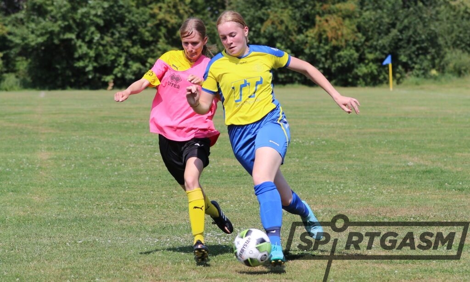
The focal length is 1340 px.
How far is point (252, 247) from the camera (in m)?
10.008
